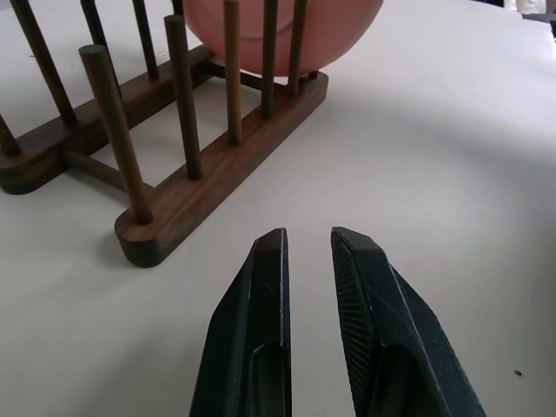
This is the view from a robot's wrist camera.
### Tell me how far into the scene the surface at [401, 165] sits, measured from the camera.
About 239 mm from the camera.

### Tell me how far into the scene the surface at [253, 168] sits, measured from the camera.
About 228 mm from the camera.

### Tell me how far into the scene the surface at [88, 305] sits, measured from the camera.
About 153 mm from the camera.

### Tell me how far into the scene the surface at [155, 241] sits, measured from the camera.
About 166 mm from the camera.

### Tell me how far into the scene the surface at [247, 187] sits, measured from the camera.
About 218 mm from the camera.

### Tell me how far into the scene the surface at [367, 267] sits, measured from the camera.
About 73 mm from the camera.

